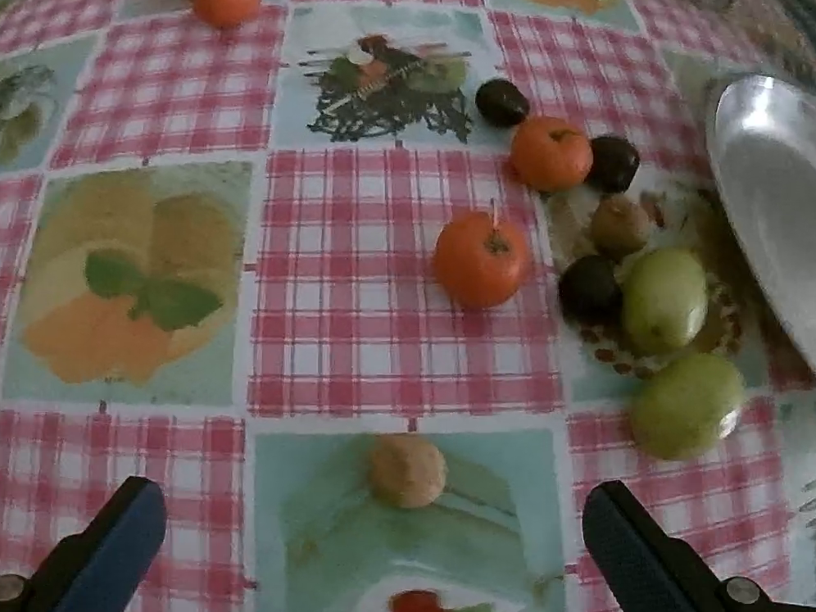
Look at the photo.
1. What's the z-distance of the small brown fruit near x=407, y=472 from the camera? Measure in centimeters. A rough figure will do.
16cm.
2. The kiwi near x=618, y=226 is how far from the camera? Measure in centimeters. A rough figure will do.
19cm.
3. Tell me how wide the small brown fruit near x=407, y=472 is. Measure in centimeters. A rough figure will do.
3cm.
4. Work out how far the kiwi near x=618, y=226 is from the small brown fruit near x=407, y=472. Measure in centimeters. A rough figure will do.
13cm.
